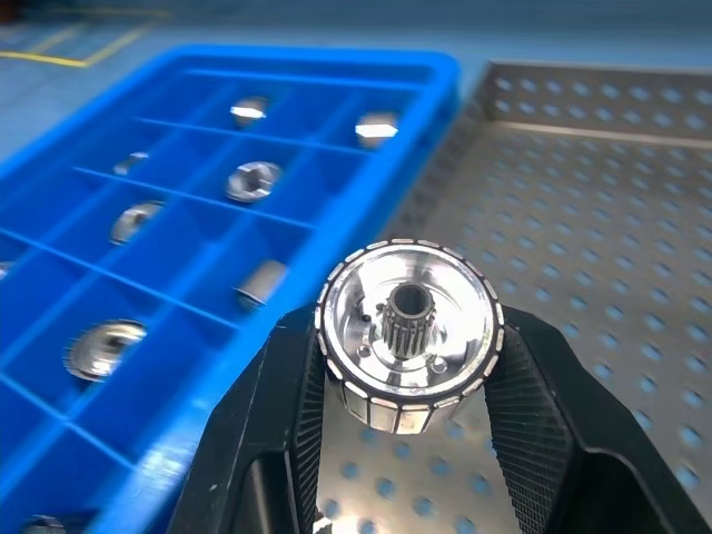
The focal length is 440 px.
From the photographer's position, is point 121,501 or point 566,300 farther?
point 566,300

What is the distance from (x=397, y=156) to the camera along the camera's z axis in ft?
0.745

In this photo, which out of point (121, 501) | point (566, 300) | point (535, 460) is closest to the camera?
point (535, 460)

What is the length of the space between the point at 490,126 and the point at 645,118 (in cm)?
9.6

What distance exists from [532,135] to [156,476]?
297 millimetres

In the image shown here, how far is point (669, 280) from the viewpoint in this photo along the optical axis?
0.211 metres

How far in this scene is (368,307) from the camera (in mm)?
92

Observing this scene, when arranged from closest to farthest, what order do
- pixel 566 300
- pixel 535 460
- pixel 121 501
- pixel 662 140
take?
pixel 535 460, pixel 121 501, pixel 566 300, pixel 662 140

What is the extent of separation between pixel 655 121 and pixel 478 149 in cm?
10.7

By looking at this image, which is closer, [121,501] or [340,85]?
[121,501]

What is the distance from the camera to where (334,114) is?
31.1 centimetres

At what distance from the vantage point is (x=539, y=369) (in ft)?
0.229

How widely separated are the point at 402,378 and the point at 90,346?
0.651 ft

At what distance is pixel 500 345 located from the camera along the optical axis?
0.267ft

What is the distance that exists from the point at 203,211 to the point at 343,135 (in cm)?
10.4

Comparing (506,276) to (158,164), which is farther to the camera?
(158,164)

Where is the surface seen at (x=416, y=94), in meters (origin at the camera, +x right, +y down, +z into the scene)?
(0.044, -0.109, 0.279)

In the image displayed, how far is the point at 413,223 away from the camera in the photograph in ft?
0.826

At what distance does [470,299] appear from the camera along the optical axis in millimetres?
89

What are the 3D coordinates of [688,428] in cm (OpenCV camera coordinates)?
(13.2, 6.4, 16.9)

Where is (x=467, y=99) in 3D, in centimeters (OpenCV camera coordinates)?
(7.9, -10.9, 28.9)

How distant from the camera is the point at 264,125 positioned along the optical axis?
299 millimetres

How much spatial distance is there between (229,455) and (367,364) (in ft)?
0.108
